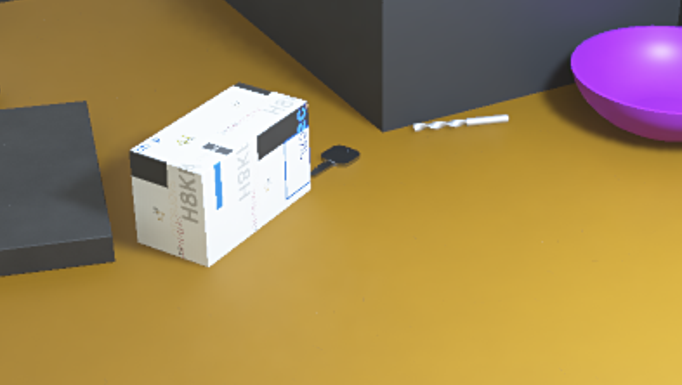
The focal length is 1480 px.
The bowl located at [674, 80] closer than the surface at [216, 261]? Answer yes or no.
No
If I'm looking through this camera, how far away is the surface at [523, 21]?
Maybe 121 cm.
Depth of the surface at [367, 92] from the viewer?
Roughly 120 cm from the viewpoint.
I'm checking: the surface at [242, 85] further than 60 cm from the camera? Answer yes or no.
Yes
